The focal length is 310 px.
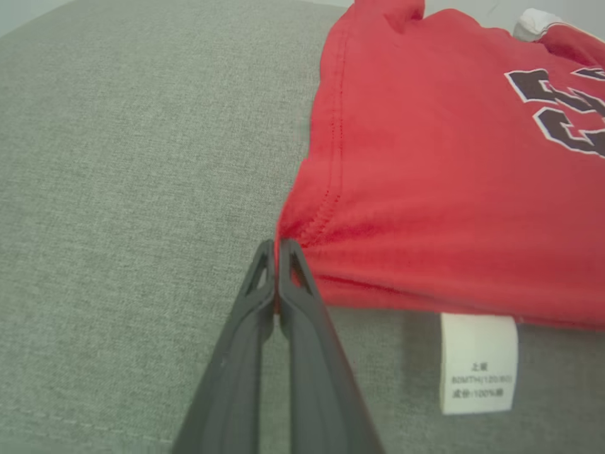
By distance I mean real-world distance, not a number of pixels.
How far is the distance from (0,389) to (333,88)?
226 millimetres

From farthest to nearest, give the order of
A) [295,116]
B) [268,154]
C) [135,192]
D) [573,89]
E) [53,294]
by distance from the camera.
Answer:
[573,89] → [295,116] → [268,154] → [135,192] → [53,294]

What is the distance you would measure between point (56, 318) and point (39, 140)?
0.106 metres

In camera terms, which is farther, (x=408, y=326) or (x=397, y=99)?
(x=397, y=99)

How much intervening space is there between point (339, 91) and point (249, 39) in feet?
0.336

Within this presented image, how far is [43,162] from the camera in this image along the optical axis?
146 mm

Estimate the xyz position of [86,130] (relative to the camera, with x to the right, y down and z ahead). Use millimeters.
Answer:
(-122, -55, 162)

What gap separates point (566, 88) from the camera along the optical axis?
0.233m

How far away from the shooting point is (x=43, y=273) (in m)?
0.118

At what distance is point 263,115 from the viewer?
183mm

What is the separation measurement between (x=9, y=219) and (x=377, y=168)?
0.181 metres

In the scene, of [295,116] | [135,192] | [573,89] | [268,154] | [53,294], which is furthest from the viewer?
[573,89]

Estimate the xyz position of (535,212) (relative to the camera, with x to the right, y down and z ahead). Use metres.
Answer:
(0.113, -0.007, 0.155)

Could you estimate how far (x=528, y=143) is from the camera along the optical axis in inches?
7.37

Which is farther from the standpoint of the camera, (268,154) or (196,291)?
(268,154)

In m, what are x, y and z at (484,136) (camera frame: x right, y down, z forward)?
(0.106, -0.053, 0.188)

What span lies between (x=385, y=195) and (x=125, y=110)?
157mm

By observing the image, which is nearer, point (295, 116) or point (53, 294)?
point (53, 294)

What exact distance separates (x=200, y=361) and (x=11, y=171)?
141mm

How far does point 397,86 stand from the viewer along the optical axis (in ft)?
0.692

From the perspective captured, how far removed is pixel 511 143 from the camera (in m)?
0.186

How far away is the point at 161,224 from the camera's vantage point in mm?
136

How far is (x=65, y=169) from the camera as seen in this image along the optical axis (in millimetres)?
145
